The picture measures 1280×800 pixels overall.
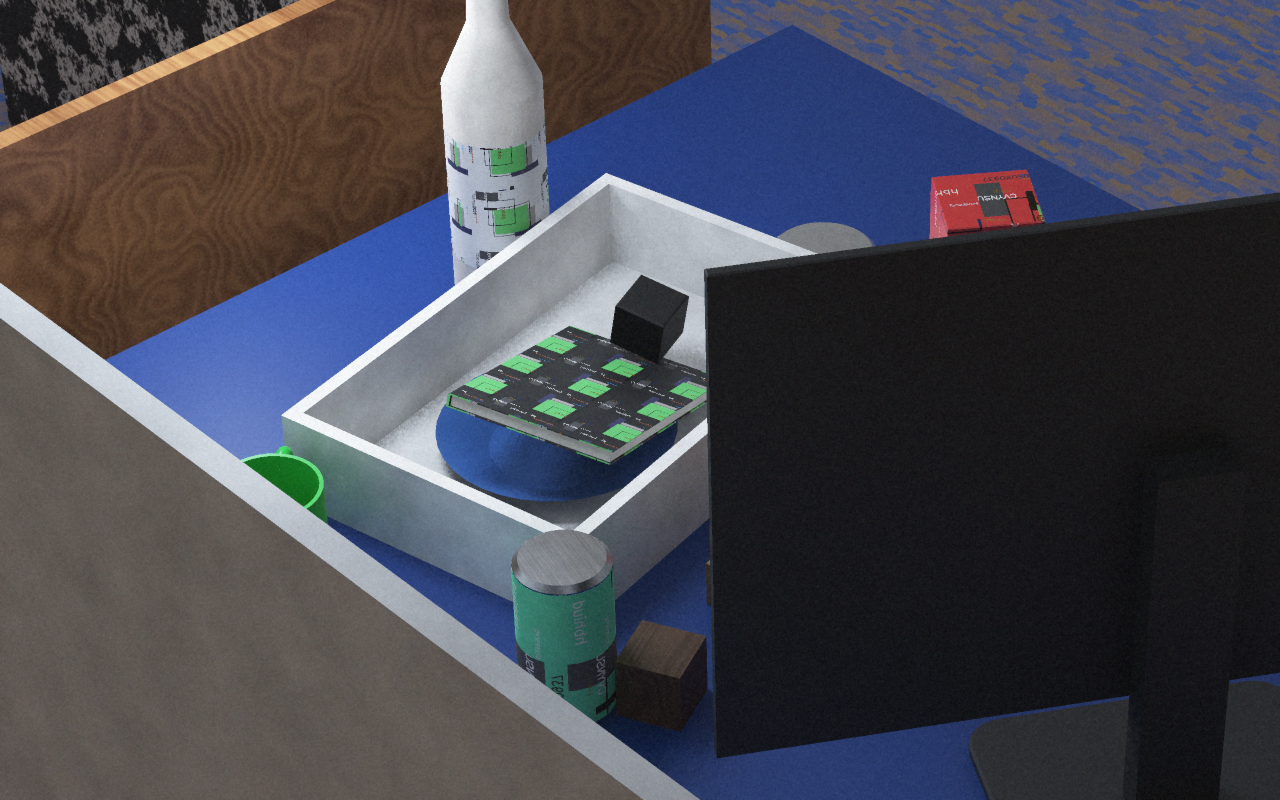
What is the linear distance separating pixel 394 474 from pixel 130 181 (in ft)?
1.521

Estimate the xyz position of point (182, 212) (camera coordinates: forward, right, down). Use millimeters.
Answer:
(2901, -365, -150)

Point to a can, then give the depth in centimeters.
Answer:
(567,617), 233.4 centimeters

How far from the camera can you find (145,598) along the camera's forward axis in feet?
6.933

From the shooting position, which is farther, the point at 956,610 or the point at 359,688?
the point at 956,610

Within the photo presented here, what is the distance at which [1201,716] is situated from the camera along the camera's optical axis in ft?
7.391

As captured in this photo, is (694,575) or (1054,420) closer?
(1054,420)

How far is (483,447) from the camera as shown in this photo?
263.3 centimetres

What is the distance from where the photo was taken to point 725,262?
2.754m

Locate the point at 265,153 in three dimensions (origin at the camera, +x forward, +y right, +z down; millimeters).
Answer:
(2934, -302, -199)

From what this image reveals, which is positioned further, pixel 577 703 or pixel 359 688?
pixel 577 703

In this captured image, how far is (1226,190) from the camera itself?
4.461m

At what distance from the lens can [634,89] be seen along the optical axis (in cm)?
320.3

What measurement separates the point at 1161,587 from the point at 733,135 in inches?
35.22

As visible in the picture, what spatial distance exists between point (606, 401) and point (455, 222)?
246 millimetres

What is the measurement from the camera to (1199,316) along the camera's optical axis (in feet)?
6.899

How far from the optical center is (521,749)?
1.834 meters

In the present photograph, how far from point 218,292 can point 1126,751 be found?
3.242 feet
